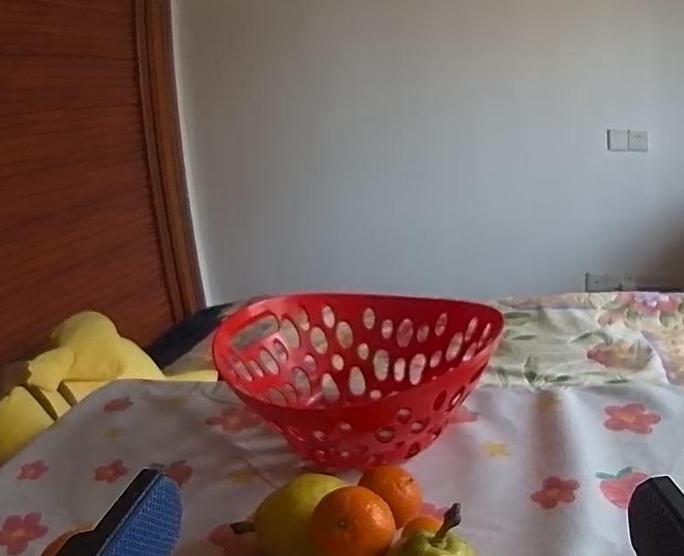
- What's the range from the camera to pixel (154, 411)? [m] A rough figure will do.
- About 0.55 metres.
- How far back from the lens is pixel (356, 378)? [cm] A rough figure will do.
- About 54 centimetres.
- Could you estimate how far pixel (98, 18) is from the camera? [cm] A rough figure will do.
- About 113 centimetres.
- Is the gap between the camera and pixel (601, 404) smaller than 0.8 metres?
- Yes.
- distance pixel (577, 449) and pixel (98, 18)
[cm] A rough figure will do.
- About 134 centimetres.
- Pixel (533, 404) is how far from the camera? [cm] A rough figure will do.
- About 47 centimetres.
